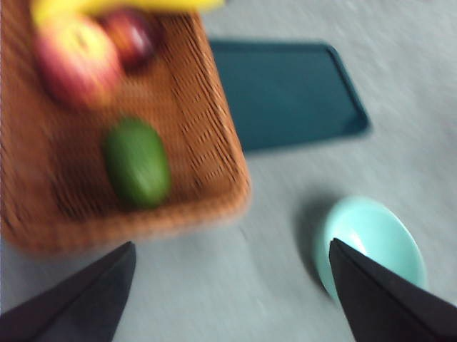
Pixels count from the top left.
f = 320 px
[request] Do I correct left or right to get aligned with the wicker basket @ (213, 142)?
[reply] left
[request] State the lateral offset of the avocado with respect to the gripper tips. Report lengths in mm. Positive means left.
[reply] 82
